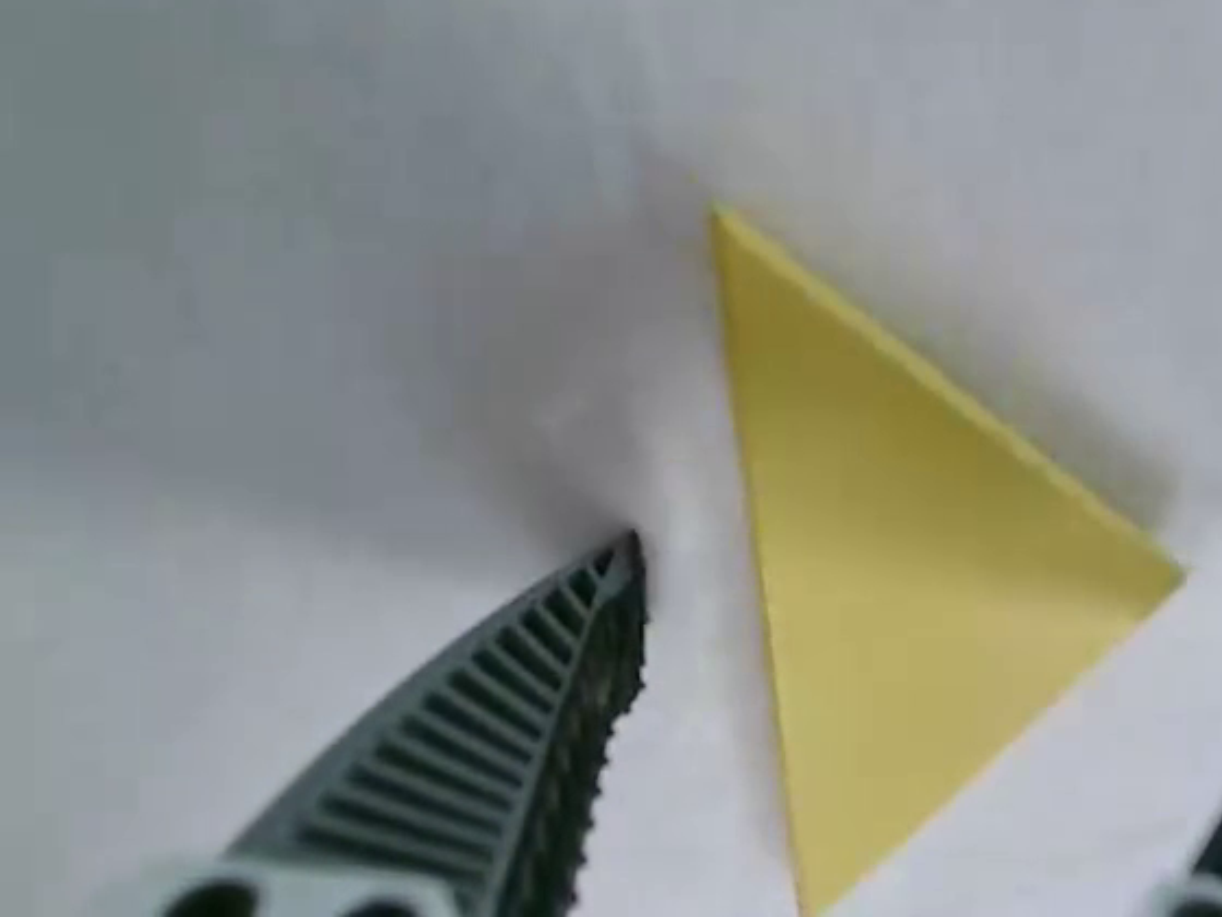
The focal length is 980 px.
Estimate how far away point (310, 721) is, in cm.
12.6
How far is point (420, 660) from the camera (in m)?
0.124
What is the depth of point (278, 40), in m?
0.097
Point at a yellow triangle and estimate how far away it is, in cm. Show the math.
Position in the image: (917, 549)
Edge pixels: (756, 563), (1122, 516)
Apparent size = sqrt((1122 - 756)**2 + (563 - 516)**2) = 369 px
True size ~ 4.5 cm
Distance from the camera = focal length * true size / apparent size = 980 * 4.5 / 369 = 12.0 cm
